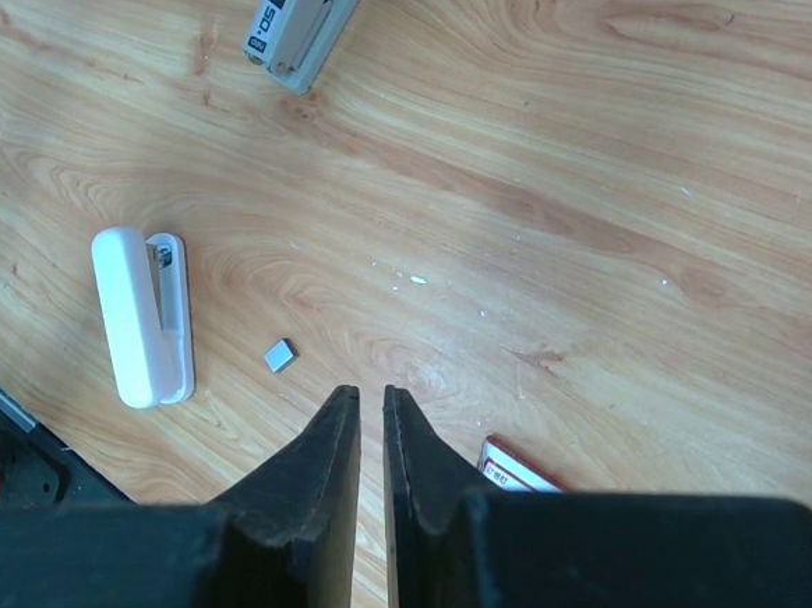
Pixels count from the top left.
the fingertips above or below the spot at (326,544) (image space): above
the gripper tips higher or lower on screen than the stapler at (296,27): lower
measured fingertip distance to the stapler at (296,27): 24.4 centimetres
